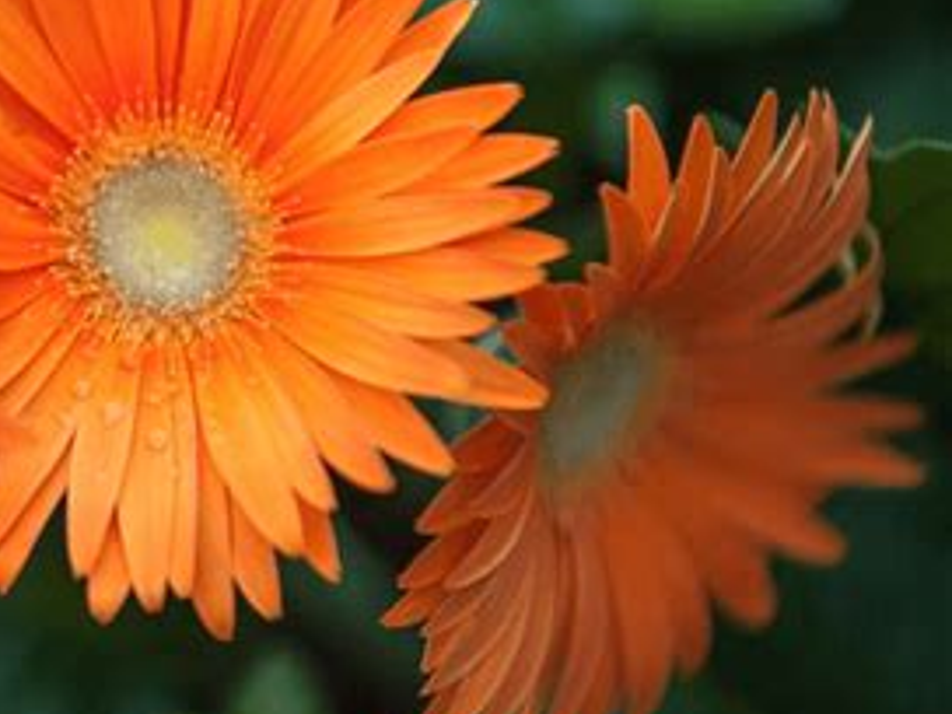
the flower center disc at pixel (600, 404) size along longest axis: 1 inch
